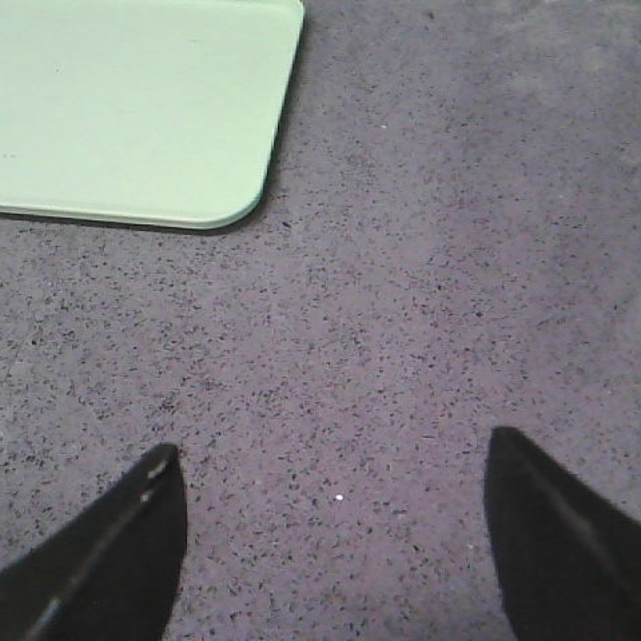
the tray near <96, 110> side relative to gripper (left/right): Left
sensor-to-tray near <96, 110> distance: 45.5 cm
